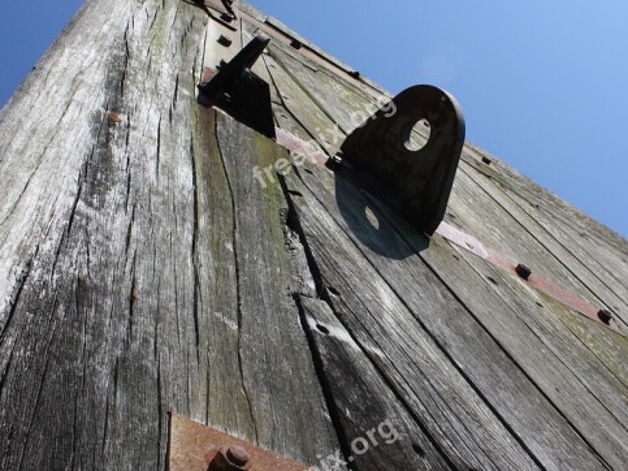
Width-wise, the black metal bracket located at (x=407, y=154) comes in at 0.5 ft.
